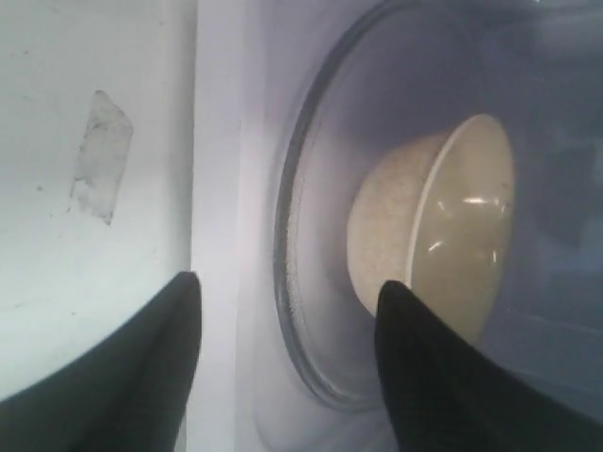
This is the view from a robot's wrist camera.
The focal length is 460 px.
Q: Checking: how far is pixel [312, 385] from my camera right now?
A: about 25.7 centimeters
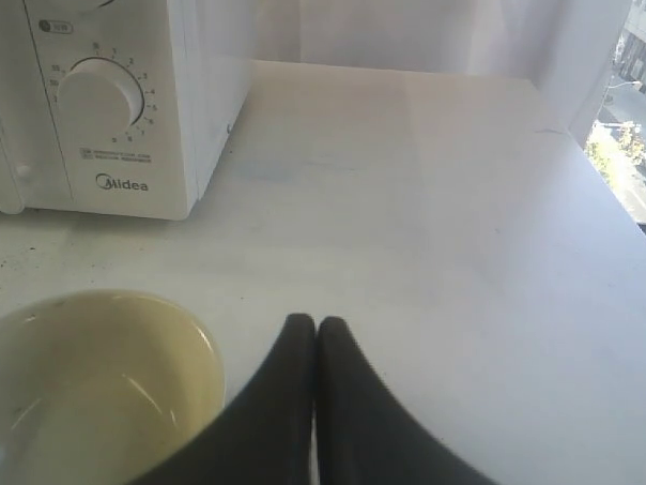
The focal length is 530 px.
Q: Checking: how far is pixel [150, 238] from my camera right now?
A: about 40.4 centimeters
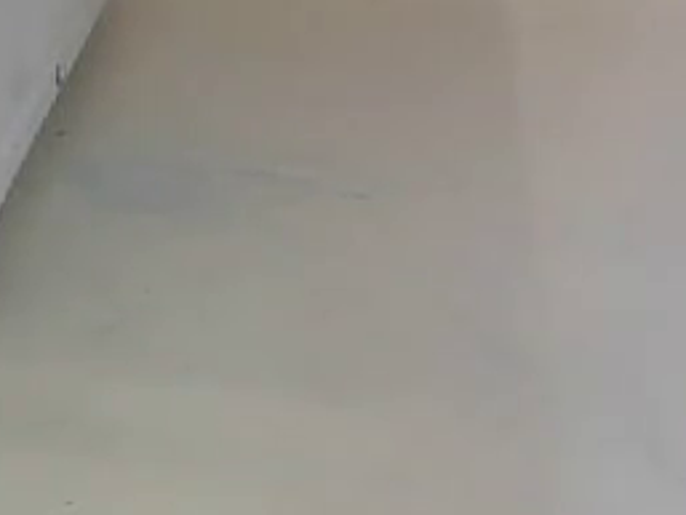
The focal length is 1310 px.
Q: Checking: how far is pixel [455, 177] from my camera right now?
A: about 52.9 centimeters
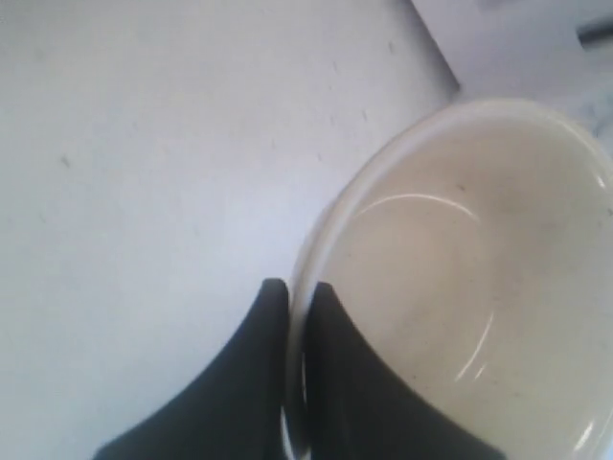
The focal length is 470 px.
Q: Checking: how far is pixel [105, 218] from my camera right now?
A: about 18.6 centimeters
